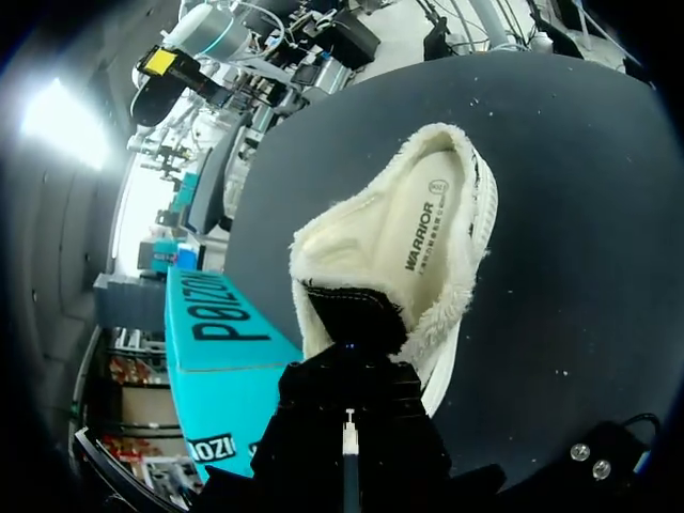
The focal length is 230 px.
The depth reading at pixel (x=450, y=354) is 5.5 inches.
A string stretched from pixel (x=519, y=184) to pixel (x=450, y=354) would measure 5.4 inches.
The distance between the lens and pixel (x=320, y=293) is 4.4 inches.
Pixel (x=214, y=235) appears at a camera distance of 44.2 inches.
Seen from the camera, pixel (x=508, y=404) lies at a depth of 4.3 inches.
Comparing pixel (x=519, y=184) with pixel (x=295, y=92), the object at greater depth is pixel (x=295, y=92).
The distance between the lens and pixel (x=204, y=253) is 41.3 inches.
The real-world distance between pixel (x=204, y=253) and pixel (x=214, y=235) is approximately 5.1 inches.
